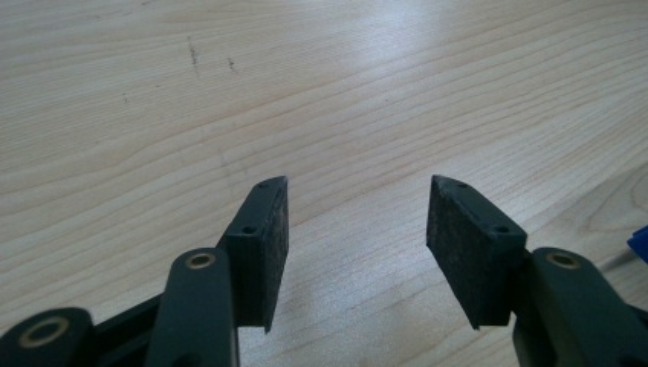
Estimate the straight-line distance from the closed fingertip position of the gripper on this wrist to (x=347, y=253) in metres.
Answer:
0.034

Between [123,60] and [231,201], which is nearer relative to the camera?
[231,201]

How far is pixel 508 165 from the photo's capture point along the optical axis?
0.162m

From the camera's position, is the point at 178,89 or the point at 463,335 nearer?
the point at 463,335

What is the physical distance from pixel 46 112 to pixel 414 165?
0.204 m

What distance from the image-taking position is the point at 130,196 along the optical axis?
156 millimetres

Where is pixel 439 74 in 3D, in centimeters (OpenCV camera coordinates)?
(6.8, -6.5, 19.7)

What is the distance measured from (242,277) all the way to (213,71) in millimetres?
163

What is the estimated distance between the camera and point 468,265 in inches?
3.11

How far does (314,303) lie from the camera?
0.425ft

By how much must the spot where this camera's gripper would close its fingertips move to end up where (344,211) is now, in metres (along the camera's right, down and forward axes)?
(0.000, 0.005, 0.037)

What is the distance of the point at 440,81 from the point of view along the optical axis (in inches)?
7.60

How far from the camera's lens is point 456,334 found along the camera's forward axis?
0.403 feet

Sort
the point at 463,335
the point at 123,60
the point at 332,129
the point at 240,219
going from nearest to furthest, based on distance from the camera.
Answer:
the point at 240,219, the point at 463,335, the point at 332,129, the point at 123,60

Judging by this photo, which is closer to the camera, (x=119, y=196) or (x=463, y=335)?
(x=463, y=335)

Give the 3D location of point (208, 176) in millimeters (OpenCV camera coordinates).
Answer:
(-56, -3, 162)

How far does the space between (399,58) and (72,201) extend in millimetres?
192

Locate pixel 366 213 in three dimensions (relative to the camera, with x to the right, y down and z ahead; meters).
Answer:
(0.019, 0.013, 0.150)

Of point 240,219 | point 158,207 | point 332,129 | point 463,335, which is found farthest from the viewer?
point 332,129

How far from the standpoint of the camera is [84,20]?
0.230m

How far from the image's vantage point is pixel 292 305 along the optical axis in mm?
129

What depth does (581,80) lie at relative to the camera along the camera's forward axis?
192 mm

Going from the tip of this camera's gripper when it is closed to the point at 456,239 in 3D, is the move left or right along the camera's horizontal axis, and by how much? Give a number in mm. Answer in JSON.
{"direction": "right", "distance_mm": 24}

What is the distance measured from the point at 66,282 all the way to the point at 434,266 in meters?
0.152

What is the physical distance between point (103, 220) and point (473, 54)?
0.733ft

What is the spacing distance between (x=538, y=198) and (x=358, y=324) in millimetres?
102

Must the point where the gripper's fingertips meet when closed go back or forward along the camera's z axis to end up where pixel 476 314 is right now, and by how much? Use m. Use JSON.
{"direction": "back", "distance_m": 0.038}
